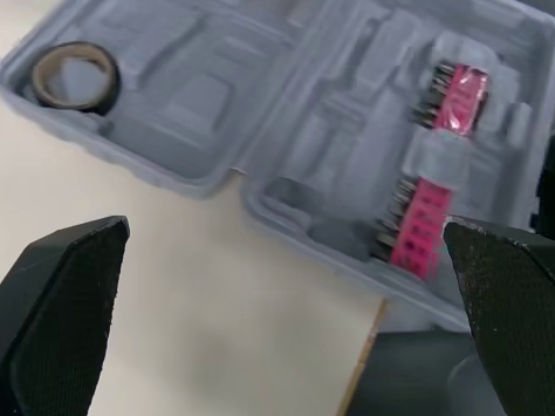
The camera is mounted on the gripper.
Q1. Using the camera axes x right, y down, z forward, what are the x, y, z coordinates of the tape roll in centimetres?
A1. (-9.8, -6.3, 22.5)

